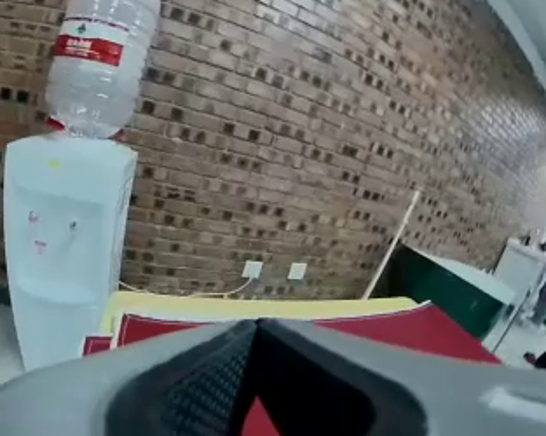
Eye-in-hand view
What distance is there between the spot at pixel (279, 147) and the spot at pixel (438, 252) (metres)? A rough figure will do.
Straight line: 1.56 metres.

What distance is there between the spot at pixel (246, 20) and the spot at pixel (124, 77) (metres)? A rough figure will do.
Straight line: 0.56 metres.

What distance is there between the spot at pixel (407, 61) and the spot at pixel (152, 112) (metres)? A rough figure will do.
Straight line: 1.25 metres.

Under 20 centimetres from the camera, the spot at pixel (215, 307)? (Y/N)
N

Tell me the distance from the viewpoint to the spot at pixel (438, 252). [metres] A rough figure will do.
About 1.85 metres.

